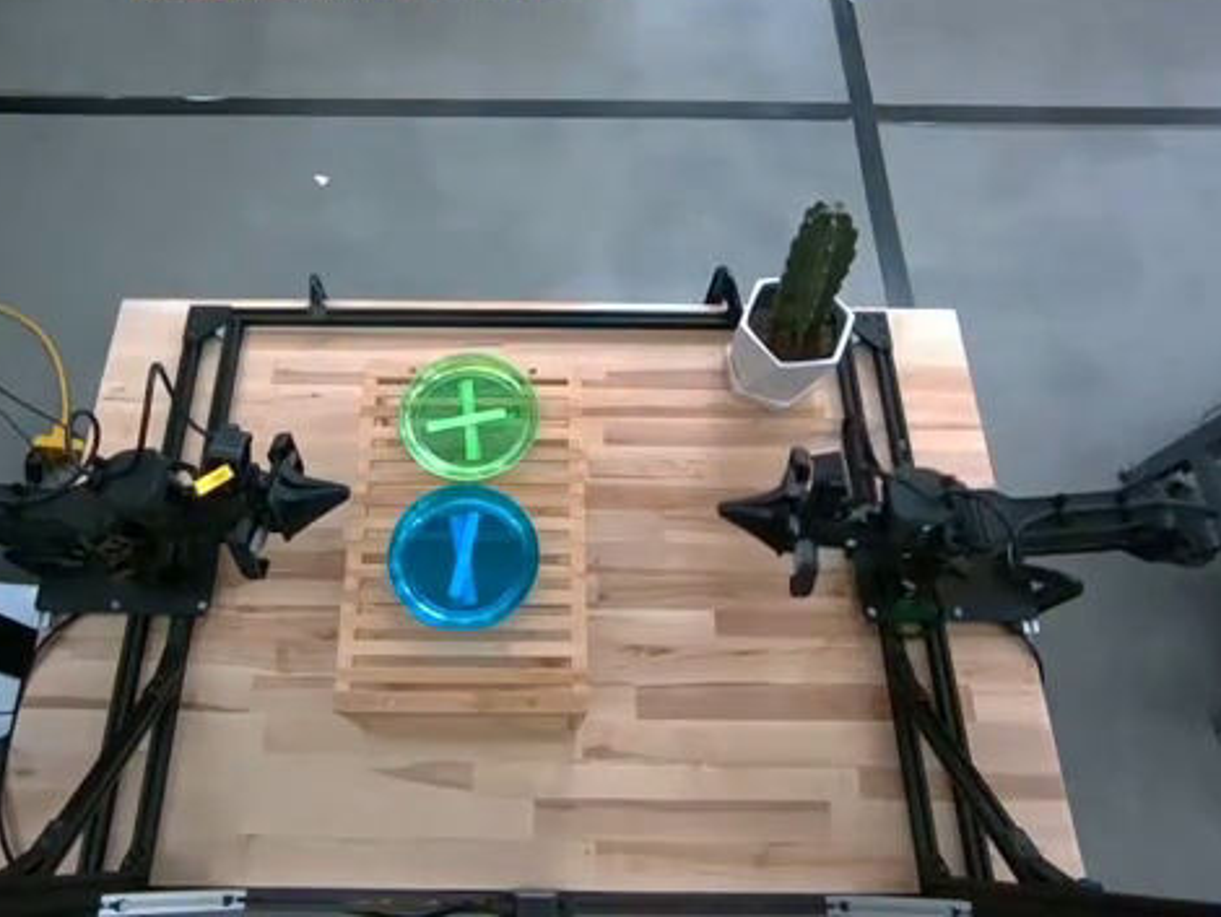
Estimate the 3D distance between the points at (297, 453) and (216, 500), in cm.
12.6
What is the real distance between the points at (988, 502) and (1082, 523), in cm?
8.9
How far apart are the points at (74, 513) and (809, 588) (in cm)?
75.2
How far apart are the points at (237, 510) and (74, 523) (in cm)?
17.2
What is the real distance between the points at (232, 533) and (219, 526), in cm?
7.7
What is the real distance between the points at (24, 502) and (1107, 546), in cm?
114.4
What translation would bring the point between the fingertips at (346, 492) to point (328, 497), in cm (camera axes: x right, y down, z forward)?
-1.7, 0.5, -0.8
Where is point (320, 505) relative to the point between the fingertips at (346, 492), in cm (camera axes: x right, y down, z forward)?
-2.5, 1.3, -0.5
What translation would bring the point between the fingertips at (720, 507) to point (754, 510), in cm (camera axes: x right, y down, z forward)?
3.2, 0.1, -1.9
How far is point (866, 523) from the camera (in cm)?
86.0
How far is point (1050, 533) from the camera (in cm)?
84.6
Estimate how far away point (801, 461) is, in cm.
91.9
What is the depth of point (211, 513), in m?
0.836
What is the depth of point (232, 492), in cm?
82.3
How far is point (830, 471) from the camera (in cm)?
83.5
